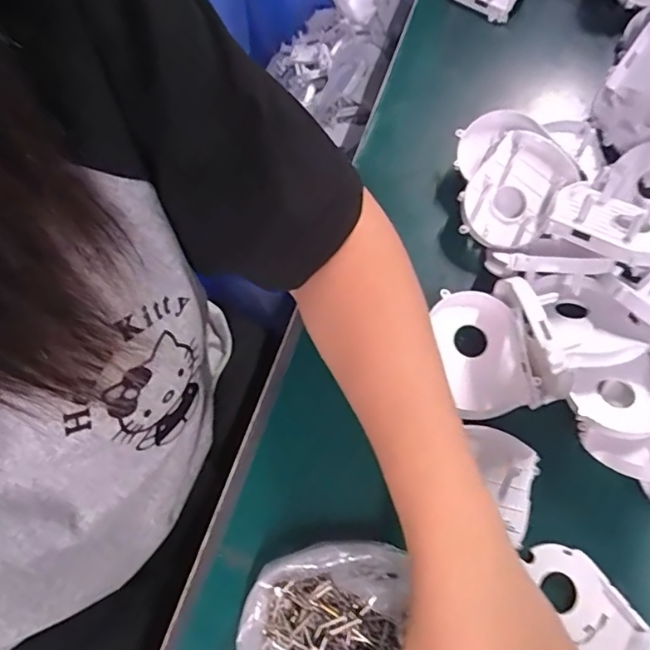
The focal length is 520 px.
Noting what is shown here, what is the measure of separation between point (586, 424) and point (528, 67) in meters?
0.324

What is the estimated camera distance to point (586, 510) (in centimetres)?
34.7

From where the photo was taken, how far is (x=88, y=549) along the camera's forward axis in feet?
0.995

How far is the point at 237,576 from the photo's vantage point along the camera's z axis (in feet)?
1.058

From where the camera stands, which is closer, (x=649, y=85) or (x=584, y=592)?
(x=584, y=592)

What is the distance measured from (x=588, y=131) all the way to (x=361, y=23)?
1.530ft

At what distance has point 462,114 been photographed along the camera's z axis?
0.425 m

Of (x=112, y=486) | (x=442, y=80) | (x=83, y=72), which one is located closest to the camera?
(x=83, y=72)

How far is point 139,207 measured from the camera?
232mm

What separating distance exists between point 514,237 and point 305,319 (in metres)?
0.164

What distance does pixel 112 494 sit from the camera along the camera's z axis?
298mm

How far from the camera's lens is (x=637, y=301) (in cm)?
31.5

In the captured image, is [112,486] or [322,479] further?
[322,479]

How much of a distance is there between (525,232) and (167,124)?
0.255 metres

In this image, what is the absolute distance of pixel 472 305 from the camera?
13.92 inches

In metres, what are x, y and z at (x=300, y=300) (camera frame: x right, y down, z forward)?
(-0.015, -0.015, 0.329)

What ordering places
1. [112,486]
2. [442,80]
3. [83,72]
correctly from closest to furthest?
[83,72]
[112,486]
[442,80]

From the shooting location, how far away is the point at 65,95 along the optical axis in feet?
0.611

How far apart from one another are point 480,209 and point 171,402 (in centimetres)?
24.4

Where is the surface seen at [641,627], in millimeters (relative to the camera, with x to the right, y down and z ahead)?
(188, 180, 293)

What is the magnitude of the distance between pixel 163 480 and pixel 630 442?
0.983 feet

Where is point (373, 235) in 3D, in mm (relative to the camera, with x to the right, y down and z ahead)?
(30, -54, 316)

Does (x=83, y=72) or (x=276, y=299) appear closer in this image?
(x=83, y=72)
